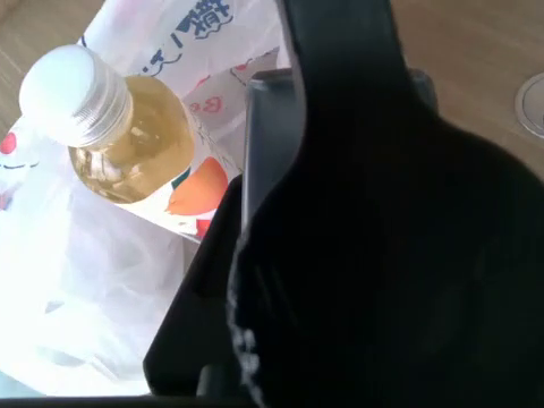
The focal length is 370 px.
The z-distance from the camera to point (152, 253) is 288 mm.
When point (151, 205) and point (3, 84) are compared by camera distance, the farther is point (3, 84).
Point (91, 300) appears at a camera distance of 252 mm.
Point (3, 84) and point (146, 286) are 370 mm apart.
Point (47, 364) lies at roughly 213 mm from the camera.
Point (128, 280) is at a depth of 276 mm.
The camera sees point (146, 286) at a depth of 282 mm.
